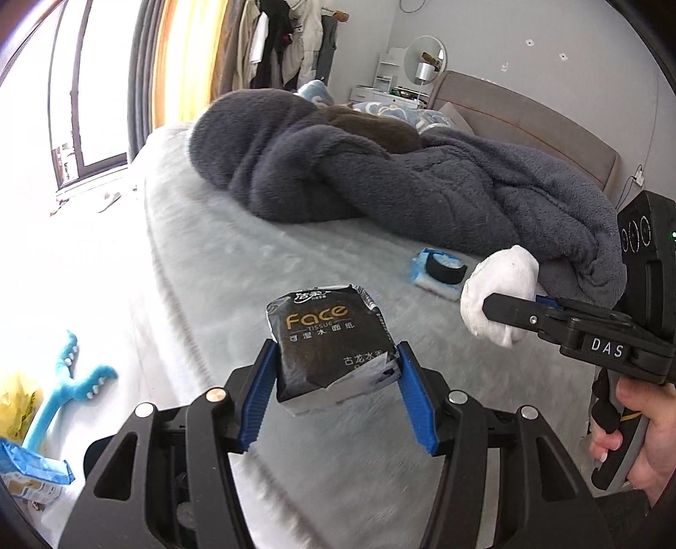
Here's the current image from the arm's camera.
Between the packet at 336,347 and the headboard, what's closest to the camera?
the packet
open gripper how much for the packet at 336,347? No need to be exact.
approx. 5 centimeters
